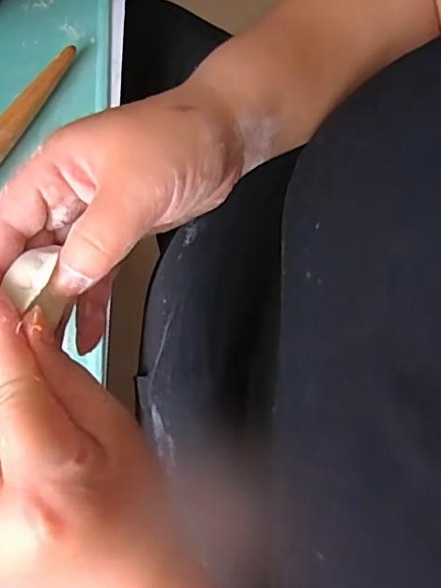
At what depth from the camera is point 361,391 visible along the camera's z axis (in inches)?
7.76

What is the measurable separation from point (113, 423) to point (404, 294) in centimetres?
10.8

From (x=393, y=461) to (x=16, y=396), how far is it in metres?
0.115

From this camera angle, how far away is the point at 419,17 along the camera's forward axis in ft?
0.914

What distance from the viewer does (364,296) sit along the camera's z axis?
0.201 m

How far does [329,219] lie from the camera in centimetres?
21.5

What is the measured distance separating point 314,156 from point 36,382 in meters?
0.145

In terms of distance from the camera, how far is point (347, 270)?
0.207 m

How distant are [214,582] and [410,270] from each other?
5.35 inches

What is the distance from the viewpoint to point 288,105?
23.9 cm

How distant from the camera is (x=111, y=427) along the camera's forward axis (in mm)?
199

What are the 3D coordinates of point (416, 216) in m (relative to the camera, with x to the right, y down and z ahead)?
(0.063, -0.030, 0.193)

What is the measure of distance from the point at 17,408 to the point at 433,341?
13.1cm

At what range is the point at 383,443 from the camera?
0.621ft

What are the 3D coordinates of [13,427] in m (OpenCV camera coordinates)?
(-0.067, 0.040, 0.171)

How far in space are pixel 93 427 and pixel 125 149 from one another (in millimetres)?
100

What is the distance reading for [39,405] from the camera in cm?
17.5

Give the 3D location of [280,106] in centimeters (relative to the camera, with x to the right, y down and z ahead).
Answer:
(2.6, -8.6, 23.5)
